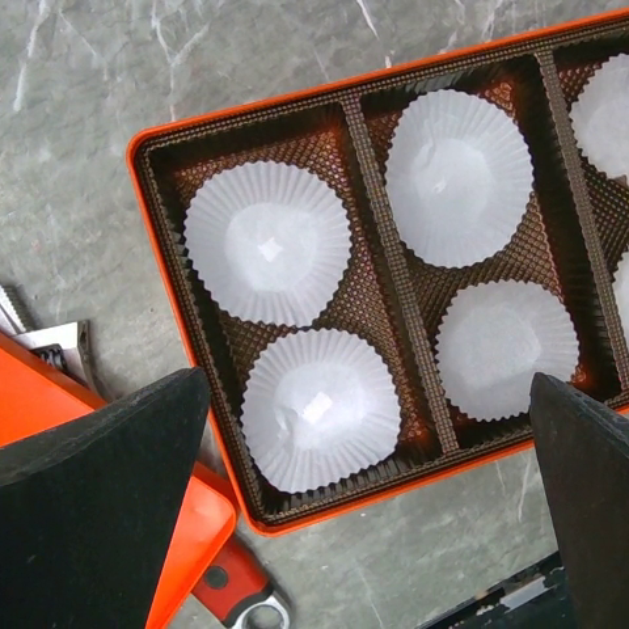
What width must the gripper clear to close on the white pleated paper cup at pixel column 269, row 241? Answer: 8.3 cm.
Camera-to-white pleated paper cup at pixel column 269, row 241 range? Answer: 31.3 cm.
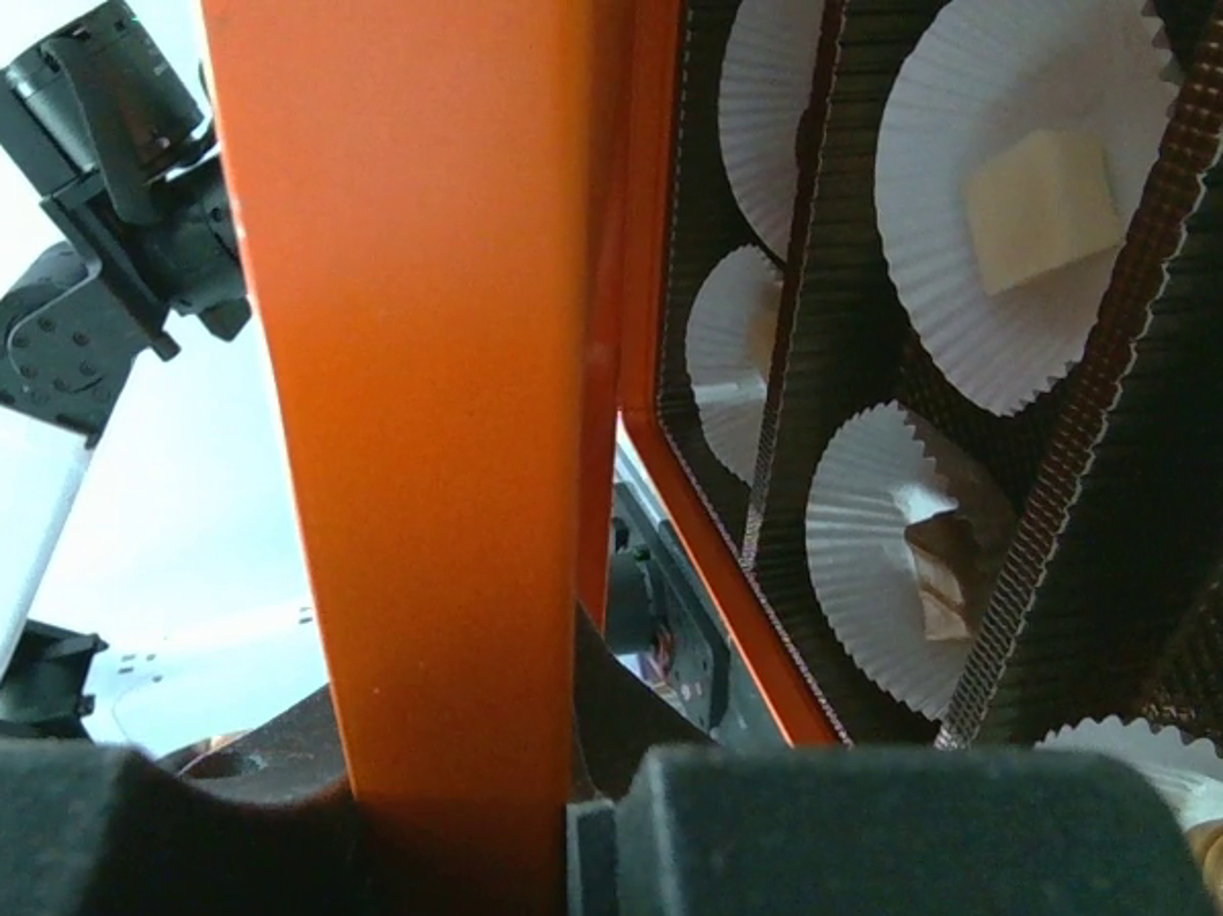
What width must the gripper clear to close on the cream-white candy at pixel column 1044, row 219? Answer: 2.9 cm.
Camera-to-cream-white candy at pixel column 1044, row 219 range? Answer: 18.1 cm.
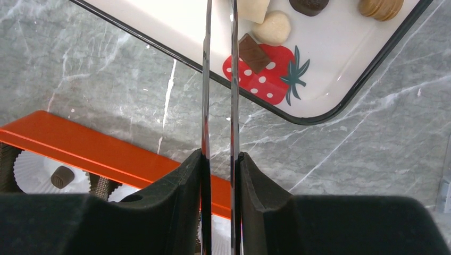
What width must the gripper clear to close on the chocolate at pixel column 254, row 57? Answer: 2.0 cm.
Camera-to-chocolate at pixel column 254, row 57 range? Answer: 22.5 cm.
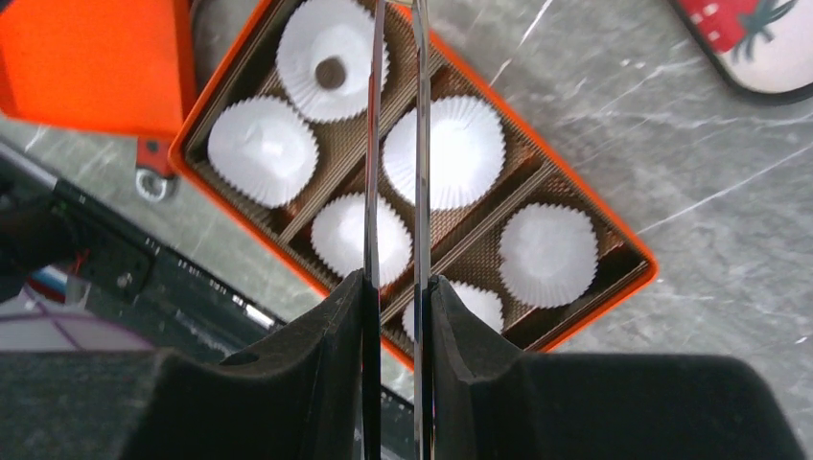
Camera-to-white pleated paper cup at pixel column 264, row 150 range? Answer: 35.4 cm.
